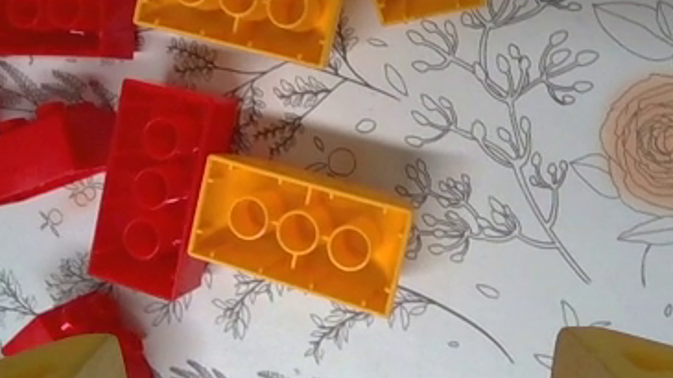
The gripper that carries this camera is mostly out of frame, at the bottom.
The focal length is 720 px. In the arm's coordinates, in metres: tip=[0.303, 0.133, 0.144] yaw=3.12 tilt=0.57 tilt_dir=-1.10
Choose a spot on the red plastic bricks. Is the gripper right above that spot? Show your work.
Red plastic bricks: at (161, 183)
Spot straight below the gripper: (458, 230)
Offset right in the picture ≈ -0.088 m
Offset up in the picture ≈ 0.014 m
Picture right, in the arm's axes = (cos(yaw), sin(yaw)) = (cos(3.12), sin(3.12)) = (-1.000, 0.022)
Picture up, in the arm's axes = (-sin(yaw), cos(yaw)) = (-0.022, -1.000)
Move = offset right * picture right + offset up * picture up = -0.088 * (-1.000, 0.022) + 0.014 * (-0.022, -1.000) = (0.088, -0.016) m
Target = tip + move = (0.303, 0.133) + (0.088, -0.016) = (0.391, 0.117) m
Length of the move = sqrt(0.088^2 + (-0.016)^2) = 0.089 m
Lined up (within 0.02 m)? 0.089 >= 0.02, so no
